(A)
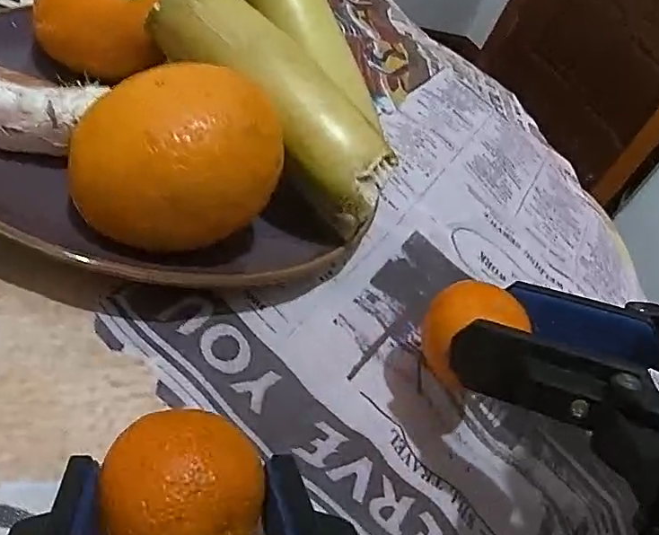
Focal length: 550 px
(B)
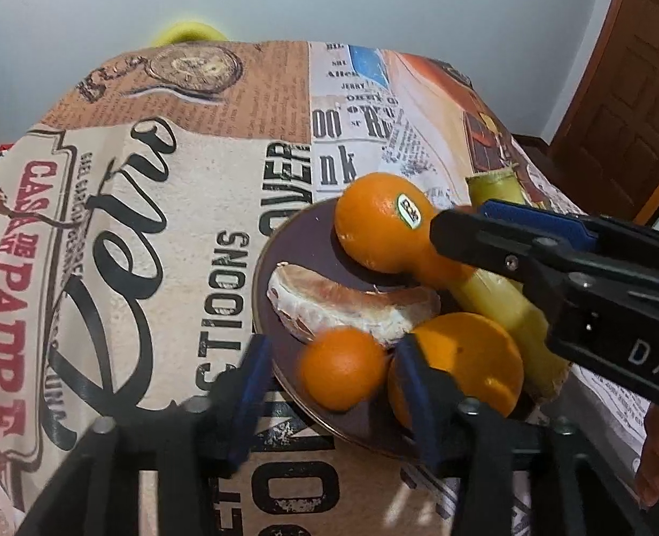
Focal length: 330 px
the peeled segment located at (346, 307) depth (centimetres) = 16.4
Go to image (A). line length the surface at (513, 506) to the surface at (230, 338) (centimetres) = 11.2
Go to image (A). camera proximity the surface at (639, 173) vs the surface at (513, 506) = surface at (513, 506)
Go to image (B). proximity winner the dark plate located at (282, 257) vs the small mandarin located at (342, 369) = small mandarin
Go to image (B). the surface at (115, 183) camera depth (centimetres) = 20.6
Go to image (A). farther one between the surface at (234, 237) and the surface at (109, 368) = surface at (234, 237)
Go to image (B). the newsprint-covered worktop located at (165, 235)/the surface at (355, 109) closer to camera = newsprint-covered worktop located at (165, 235)
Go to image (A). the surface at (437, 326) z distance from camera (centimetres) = 15.4
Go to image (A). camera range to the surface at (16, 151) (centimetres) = 16.3
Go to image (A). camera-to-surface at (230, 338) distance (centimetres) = 16.3
